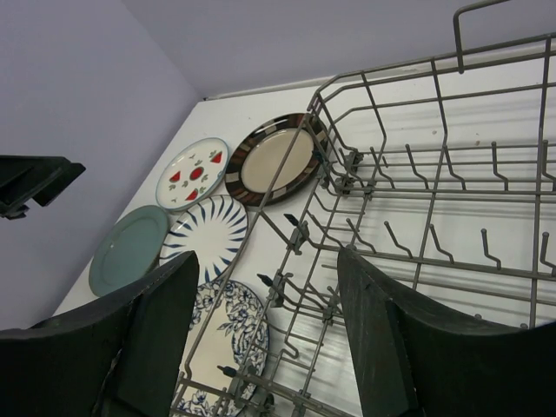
What is the depth value of the surface at (261, 360)? (in cm) 44.3
Please compare the surface at (486, 231) and the surface at (365, 198) and say which is nearer to the camera. surface at (486, 231)
At what distance from the camera does the surface at (365, 316) appear? (in cm) 10.1
Tell me the distance from the viewpoint to the surface at (268, 151). (in cm) 70.0
How far off is the surface at (365, 198) from the surface at (365, 316)? (in cm) 39.7
